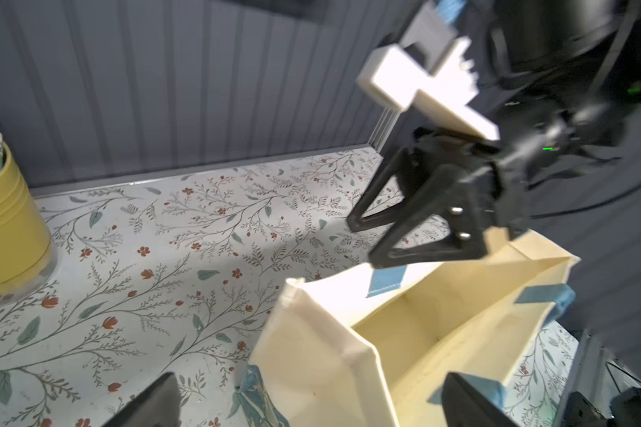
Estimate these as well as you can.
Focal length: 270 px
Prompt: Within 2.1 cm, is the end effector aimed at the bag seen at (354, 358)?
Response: no

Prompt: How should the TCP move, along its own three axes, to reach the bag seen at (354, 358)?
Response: right: 2.7 cm, down: 4.4 cm and forward: 4.6 cm

